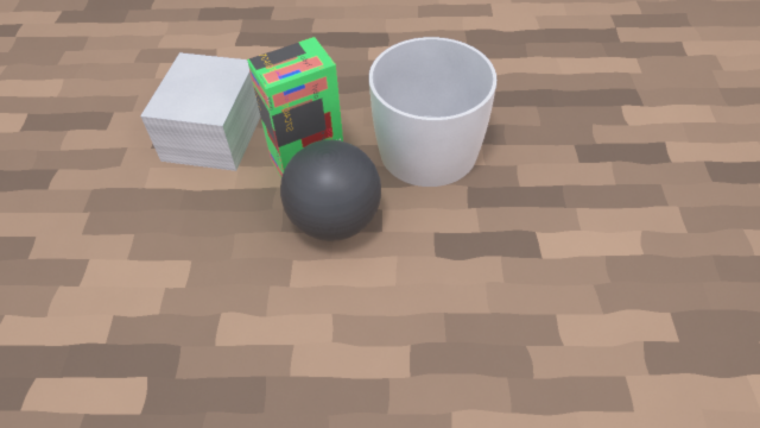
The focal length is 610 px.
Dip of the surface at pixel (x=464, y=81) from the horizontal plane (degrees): 86
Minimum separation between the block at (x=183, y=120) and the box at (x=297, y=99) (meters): 0.020
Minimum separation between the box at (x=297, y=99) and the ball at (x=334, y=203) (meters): 0.008
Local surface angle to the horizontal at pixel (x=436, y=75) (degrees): 86
